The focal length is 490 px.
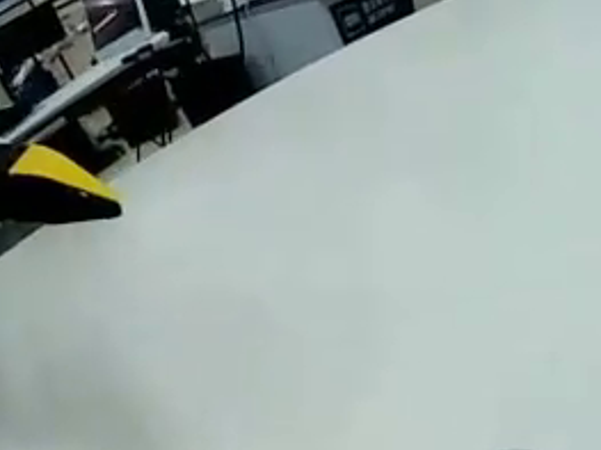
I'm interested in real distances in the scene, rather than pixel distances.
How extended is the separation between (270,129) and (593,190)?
1.056 ft

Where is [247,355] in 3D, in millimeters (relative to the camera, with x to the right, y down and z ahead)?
(-23, 59, 212)

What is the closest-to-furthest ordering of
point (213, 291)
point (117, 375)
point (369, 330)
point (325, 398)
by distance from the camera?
point (325, 398) → point (369, 330) → point (117, 375) → point (213, 291)

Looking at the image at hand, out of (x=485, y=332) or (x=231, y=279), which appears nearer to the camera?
(x=485, y=332)

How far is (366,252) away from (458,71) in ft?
0.918

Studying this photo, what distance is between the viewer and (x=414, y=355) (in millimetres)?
181

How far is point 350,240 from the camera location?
0.263 metres

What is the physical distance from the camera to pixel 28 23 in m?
2.739

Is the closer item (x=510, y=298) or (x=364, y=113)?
(x=510, y=298)

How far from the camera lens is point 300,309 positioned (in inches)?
9.01

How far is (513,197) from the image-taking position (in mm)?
245

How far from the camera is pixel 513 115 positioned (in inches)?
12.86

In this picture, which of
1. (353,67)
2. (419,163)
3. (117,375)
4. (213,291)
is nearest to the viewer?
(117,375)

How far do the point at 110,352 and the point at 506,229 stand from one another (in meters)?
0.219

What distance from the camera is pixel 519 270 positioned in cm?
20.0

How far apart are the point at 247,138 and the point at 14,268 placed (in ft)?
0.881

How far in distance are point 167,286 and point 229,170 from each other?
0.162 metres

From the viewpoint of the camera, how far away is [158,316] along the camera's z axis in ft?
0.862

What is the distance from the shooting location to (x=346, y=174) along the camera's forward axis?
1.097 ft

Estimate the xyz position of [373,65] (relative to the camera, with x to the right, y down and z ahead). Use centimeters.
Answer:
(9.3, -18.8, 55.0)

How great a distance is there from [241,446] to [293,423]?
0.072 ft

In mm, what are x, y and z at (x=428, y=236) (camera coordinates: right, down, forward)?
(66, 5, 243)

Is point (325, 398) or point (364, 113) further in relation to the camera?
point (364, 113)
